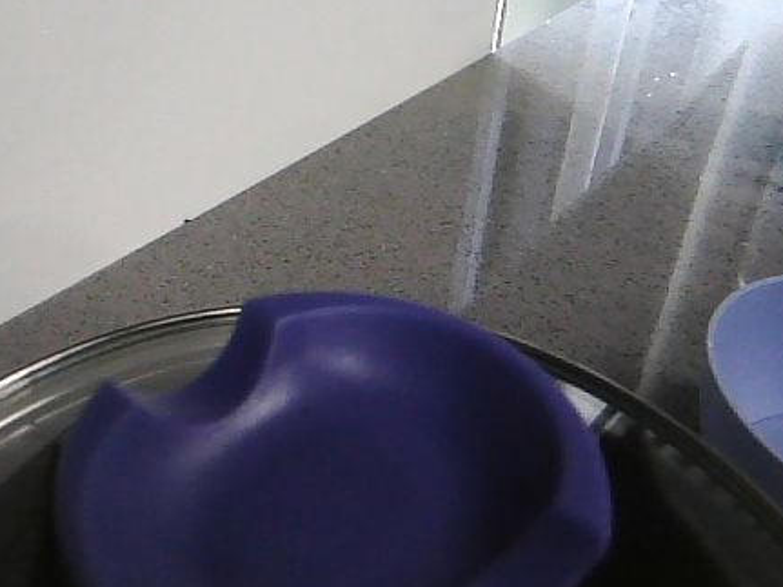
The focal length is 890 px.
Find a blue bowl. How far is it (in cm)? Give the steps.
Position in the image: (349, 518)
Endpoints: (59, 500), (609, 500)
Apparent size = 609 - 59 = 550 px
True size ≈ 5.7 cm
Depth = focal length * true size / apparent size = 890 * 5.7 / 550 = 9.2 cm
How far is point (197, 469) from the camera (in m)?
0.100
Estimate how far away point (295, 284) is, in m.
0.441
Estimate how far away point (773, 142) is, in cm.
61.8
